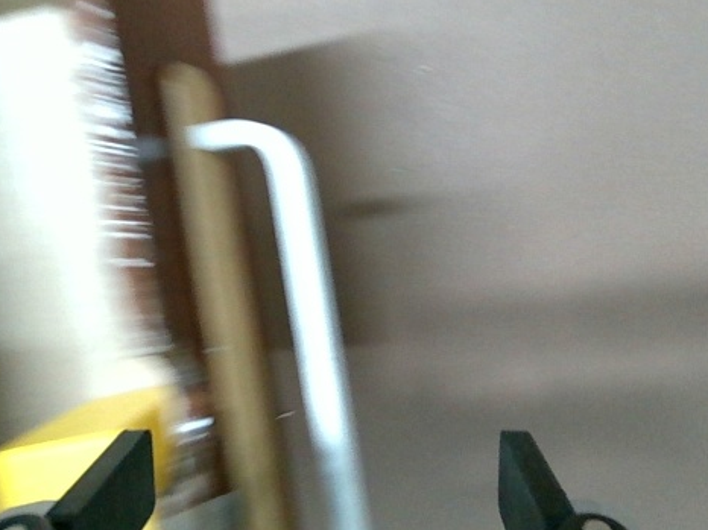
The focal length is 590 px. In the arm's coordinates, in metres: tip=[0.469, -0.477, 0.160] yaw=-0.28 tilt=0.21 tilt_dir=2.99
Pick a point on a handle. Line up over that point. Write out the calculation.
Handle: at (341, 444)
Spot straight below the gripper: (410, 297)
Gap right in the image ≈ -0.003 m
Gap up in the image ≈ -0.013 m
Image right, in the arm's axes = (cos(yaw), sin(yaw)) = (cos(-0.28), sin(-0.28)) = (0.961, -0.276)
Image up, in the arm's axes = (-sin(yaw), cos(yaw)) = (0.276, 0.961)
Move = gap right · image right + gap up · image up = -0.003 · (0.961, -0.276) + (-0.013) · (0.276, 0.961) = (-0.006, -0.012) m
Goal = tip + move = (0.469, -0.477) + (-0.006, -0.012) = (0.463, -0.489) m
Distance to move = √((-0.006)² + (-0.012)²) = 0.013 m
Lined up to begin with (within 0.02 m)? 0.013 < 0.02, so yes
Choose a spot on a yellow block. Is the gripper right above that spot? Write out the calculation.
Yellow block: at (31, 470)
Spot straight below the gripper: (410, 297)
Gap right in the image ≈ -0.085 m
Gap up in the image ≈ -0.008 m
Image right, in the arm's axes = (cos(yaw), sin(yaw)) = (cos(-0.28), sin(-0.28)) = (0.961, -0.276)
Image up, in the arm's axes = (-sin(yaw), cos(yaw)) = (0.276, 0.961)
Move = gap right · image right + gap up · image up = -0.085 · (0.961, -0.276) + (-0.008) · (0.276, 0.961) = (-0.084, 0.016) m
Goal = tip + move = (0.469, -0.477) + (-0.084, 0.016) = (0.385, -0.461) m
Distance to move = √((-0.084)² + 0.016²) = 0.086 m
Lined up (within 0.02 m)? 0.086 ≥ 0.02, so no
